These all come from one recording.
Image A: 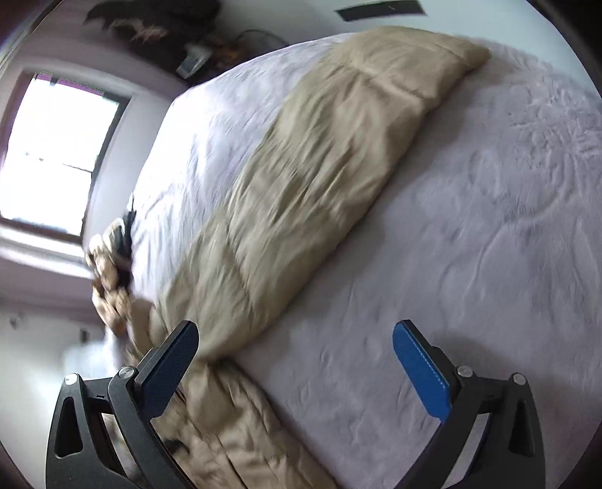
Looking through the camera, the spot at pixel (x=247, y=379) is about 20 centimetres away.
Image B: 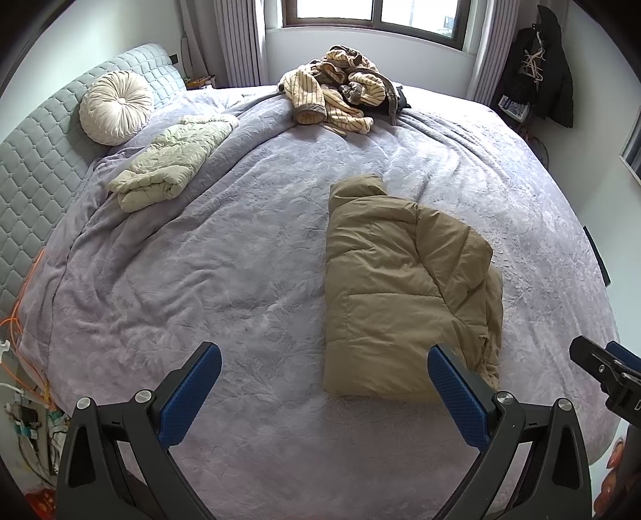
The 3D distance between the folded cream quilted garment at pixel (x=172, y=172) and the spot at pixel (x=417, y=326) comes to 57 centimetres.
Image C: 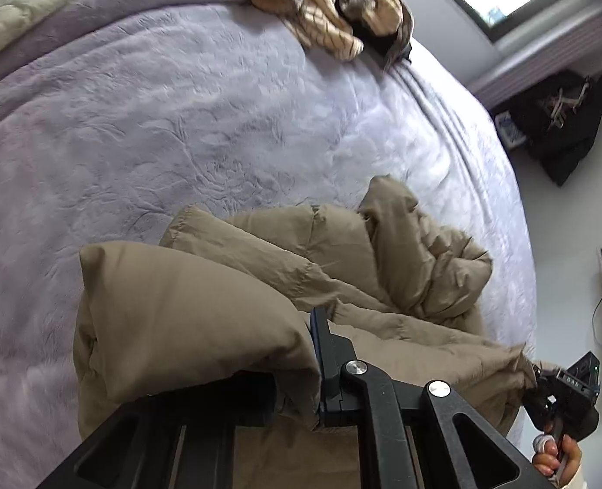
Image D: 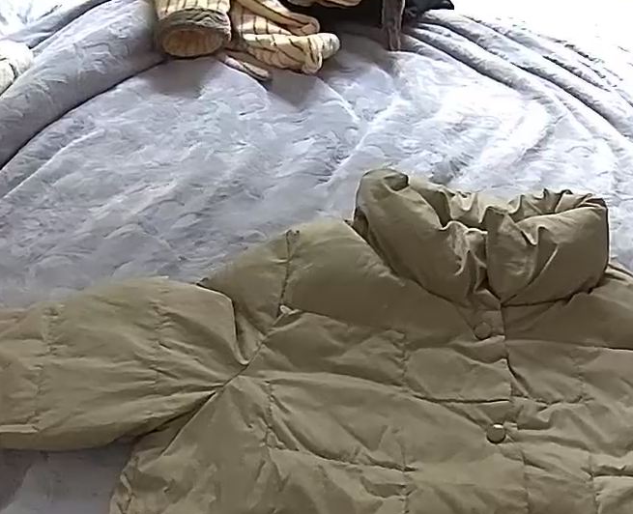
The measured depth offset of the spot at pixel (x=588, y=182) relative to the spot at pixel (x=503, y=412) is 27 centimetres.
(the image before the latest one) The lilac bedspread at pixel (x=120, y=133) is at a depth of 21 centimetres.
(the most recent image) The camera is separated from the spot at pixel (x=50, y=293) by 56 centimetres.
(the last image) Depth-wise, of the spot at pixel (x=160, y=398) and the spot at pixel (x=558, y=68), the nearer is the spot at pixel (x=160, y=398).
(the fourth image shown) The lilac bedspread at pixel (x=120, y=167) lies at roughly 72 centimetres from the camera.
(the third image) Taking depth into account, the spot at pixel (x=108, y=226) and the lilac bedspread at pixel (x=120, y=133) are 10 centimetres apart.
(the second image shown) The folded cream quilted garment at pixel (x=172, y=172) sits 46 centimetres from the camera.
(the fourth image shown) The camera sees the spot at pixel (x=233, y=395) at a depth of 45 centimetres.
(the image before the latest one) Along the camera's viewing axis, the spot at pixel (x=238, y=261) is 18 centimetres out.
